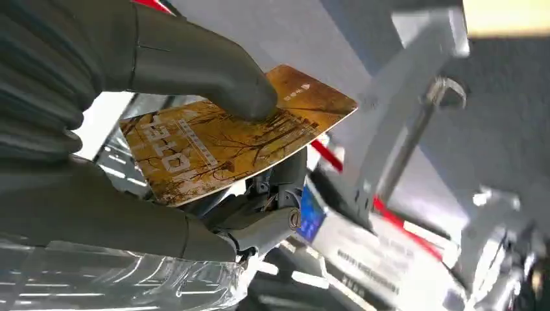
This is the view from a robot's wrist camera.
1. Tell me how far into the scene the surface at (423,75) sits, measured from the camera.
approximately 129.0 cm
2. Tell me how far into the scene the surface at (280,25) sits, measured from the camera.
approximately 210.7 cm
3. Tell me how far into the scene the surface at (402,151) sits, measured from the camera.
approximately 171.1 cm
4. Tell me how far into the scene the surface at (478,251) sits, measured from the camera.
approximately 263.4 cm
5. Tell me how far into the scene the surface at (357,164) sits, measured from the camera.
approximately 118.5 cm
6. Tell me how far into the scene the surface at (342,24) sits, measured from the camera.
approximately 174.8 cm
